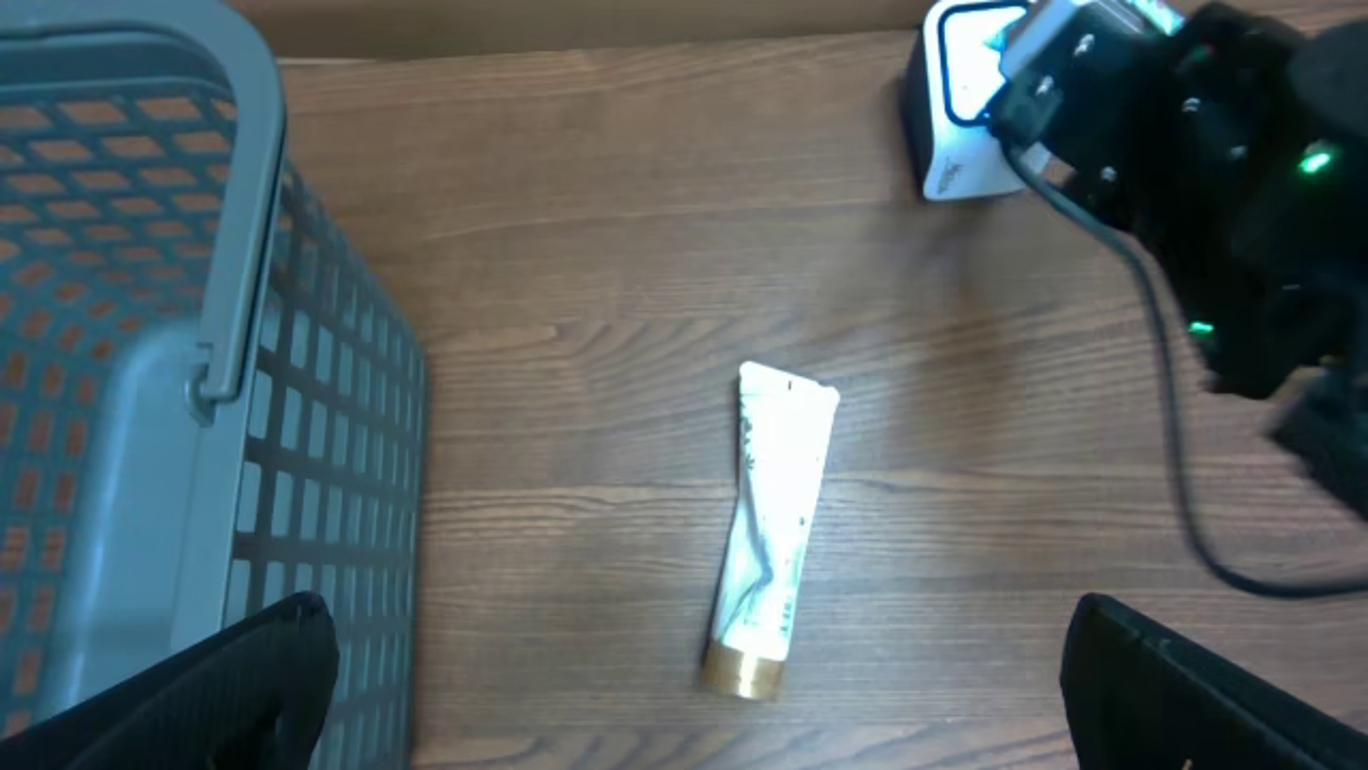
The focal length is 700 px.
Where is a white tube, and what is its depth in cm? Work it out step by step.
Location: (785, 403)
Opposite edges: (728, 691), (791, 374)
Size in pixels = √((791 - 728)² + (691 - 374)²) = 323 px
Actual size ≈ 20.7 cm
Distance = focal length × actual size / size in pixels = 700 × 20.7 / 323 = 44.9 cm
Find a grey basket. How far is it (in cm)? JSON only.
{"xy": [210, 356], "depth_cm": 23.0}
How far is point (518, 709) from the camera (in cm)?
45.7
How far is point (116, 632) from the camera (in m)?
0.465
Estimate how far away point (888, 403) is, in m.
0.500
